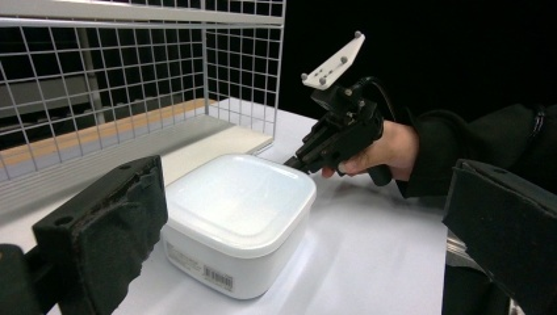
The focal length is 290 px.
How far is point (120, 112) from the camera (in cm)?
48.7
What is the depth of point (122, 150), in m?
0.400
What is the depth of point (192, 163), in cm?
38.5
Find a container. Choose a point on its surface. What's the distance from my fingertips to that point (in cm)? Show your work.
Where the fingertips would meet: at (302, 176), depth: about 11.4 cm
Container: at (241, 200), depth: about 24.0 cm
Ahead = object depth - fingertip depth = 24.0 - 11.4 = 12.6 cm
Right of the fingertips: about -4.1 cm
Down from the fingertips: about 2.8 cm
Total distance = sqrt(ahead^2 + right^2 + down^2) = sqrt(12.6^2 + (-4.1)^2 + 2.8^2) = 13.5 cm
